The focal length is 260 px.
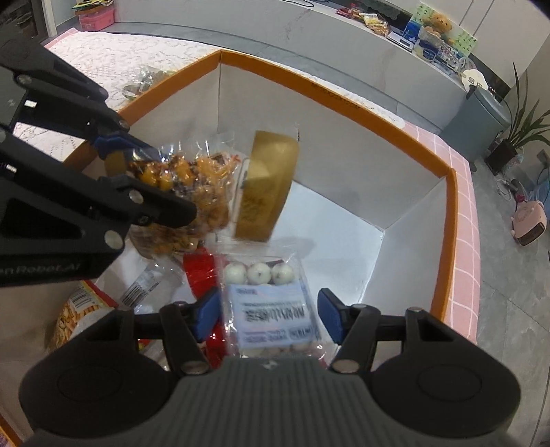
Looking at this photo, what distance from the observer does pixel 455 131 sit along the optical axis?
3.180ft

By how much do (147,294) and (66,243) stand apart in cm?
14.2

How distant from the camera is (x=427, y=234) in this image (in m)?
0.16

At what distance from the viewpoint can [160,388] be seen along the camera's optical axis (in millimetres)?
46

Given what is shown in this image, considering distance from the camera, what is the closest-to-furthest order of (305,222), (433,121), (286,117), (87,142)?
(87,142)
(286,117)
(305,222)
(433,121)

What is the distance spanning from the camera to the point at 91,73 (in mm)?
308

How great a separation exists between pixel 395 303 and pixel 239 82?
21.0 cm

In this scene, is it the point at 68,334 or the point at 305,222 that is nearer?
the point at 68,334

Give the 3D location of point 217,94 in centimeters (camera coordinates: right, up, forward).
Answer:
(-4.9, 12.6, 20.5)

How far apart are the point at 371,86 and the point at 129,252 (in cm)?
140.6

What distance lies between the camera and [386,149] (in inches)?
7.00

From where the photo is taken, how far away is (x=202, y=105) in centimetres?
19.9

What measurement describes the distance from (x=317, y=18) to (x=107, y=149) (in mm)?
1365

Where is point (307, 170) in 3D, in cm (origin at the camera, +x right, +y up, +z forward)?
(3.5, 6.1, 24.3)

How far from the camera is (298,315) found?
138 mm

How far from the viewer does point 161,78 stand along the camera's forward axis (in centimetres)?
27.6

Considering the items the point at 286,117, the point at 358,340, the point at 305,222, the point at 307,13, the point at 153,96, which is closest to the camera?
the point at 358,340

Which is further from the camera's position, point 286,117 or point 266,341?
point 286,117

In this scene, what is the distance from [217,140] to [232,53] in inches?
4.17

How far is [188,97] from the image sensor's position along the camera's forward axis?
0.17 metres

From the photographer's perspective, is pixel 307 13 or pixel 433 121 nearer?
pixel 307 13

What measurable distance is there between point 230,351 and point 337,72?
1.45m

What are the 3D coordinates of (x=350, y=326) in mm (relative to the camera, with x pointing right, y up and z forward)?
(32, -38, 97)
